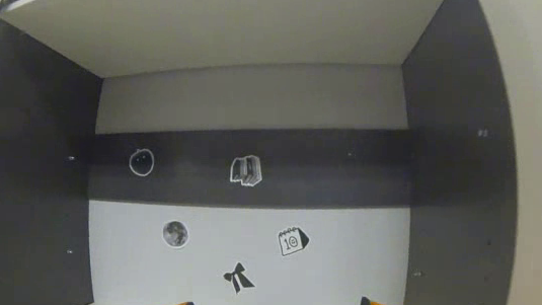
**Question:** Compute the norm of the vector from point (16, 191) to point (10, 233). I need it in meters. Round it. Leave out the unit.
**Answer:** 0.06

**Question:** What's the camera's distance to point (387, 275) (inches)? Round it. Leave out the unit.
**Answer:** 15

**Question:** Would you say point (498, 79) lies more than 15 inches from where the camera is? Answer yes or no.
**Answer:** No

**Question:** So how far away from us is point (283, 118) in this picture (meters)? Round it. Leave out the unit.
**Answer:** 0.44

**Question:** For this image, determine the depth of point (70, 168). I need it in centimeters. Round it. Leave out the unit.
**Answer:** 41

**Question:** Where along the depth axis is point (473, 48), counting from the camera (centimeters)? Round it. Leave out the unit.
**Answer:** 21

